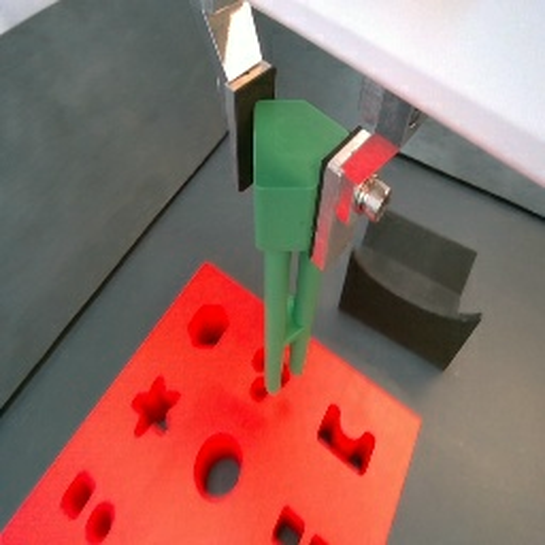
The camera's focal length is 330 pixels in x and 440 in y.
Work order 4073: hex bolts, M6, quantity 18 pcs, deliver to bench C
Query: Can you tell how far the red block at 213,384 is from the camera in millimeters? No need to be exact. Leave out the unit.
Result: 284
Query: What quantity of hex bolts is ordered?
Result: 18 pcs
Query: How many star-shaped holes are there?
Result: Just one
Query: Give the depth of the spot at pixel 399,503 relative to the camera. Give it in millimeters. No need to be exact. Leave out the unit.
Result: 285
Query: Not the pixel distance, the real one: how far is the spot at pixel 314,418 from the spot at pixel 501,256 in millimeters? No need to be exact. Leave out the unit.
Result: 308
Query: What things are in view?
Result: A gripper holding a green pronged piece, a red board with shaped holes, and a dark block with a curved cutout.
Query: The spot at pixel 501,256 and the spot at pixel 314,418: which of them is farther from the lens?
Result: spot at pixel 501,256
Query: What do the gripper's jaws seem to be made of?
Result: They seem to be mostly metal, with dark pads on the inner faces.
